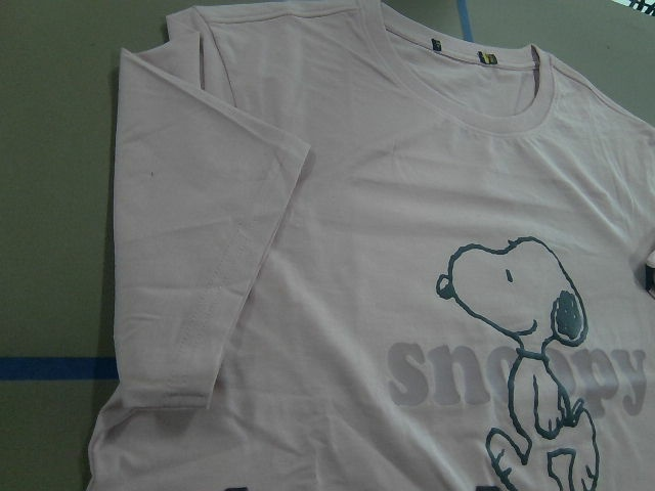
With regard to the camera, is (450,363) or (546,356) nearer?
(450,363)

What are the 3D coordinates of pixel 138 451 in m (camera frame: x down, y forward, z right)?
(0.091, 0.212, -0.085)

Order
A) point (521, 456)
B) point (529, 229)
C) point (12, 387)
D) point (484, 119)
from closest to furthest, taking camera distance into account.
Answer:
point (12, 387), point (521, 456), point (529, 229), point (484, 119)

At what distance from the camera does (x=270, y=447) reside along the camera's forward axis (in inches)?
9.18

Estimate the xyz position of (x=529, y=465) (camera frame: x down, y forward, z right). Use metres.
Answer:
(0.129, 0.281, 0.119)

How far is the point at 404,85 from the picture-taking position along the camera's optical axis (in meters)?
0.360

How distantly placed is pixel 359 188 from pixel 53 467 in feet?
0.720

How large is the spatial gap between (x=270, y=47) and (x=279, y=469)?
264 mm

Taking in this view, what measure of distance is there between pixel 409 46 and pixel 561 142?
0.501 feet

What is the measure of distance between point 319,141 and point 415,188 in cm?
7.3

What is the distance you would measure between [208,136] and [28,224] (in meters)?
0.106

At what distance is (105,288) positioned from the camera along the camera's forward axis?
0.768 ft

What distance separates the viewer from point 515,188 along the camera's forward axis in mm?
363

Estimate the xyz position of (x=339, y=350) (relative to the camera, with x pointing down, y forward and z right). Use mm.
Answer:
(57, 264, 6)

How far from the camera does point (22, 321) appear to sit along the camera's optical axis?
0.709 ft

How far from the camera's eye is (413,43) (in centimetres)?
38.2

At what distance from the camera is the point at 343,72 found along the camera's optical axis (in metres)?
0.343

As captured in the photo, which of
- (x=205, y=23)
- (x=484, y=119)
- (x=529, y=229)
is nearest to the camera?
(x=205, y=23)

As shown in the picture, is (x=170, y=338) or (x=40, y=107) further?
(x=40, y=107)

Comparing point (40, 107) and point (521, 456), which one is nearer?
point (40, 107)

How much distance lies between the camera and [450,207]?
0.333 meters

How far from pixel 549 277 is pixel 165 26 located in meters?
0.312

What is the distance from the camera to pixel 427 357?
283mm
